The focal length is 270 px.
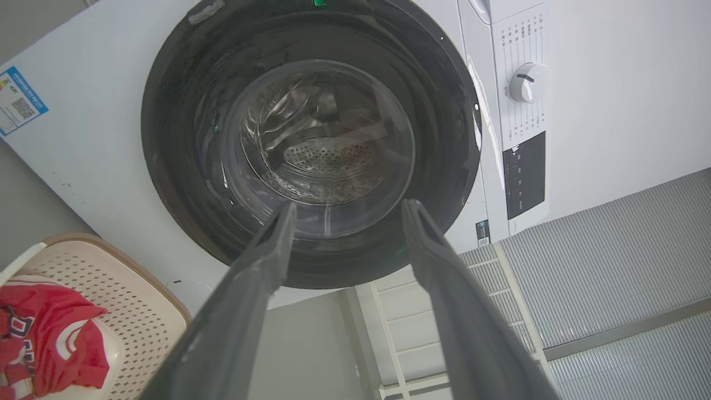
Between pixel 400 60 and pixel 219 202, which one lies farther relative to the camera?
pixel 219 202

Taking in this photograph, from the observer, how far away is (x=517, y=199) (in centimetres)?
51.2

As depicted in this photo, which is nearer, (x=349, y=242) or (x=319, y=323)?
(x=349, y=242)

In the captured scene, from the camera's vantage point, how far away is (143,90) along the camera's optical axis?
1.251ft

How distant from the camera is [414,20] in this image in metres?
0.325

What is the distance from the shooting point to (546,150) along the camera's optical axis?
482 millimetres

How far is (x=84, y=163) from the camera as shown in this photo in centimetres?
43.4

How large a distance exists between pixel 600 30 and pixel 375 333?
74.76 inches

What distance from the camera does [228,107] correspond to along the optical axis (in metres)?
0.396

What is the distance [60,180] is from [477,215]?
0.746 meters

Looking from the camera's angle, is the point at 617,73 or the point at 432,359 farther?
the point at 432,359

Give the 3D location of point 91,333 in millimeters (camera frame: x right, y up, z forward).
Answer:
(-431, -233, 424)

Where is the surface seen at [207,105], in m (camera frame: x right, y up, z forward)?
(-0.202, 0.121, 0.374)

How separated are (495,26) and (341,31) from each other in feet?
0.700

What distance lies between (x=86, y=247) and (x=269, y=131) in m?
0.319

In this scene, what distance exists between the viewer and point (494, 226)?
52.6 cm

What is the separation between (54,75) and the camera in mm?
367

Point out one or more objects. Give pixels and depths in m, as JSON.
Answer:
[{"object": "door", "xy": [311, 138], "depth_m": 0.472}]
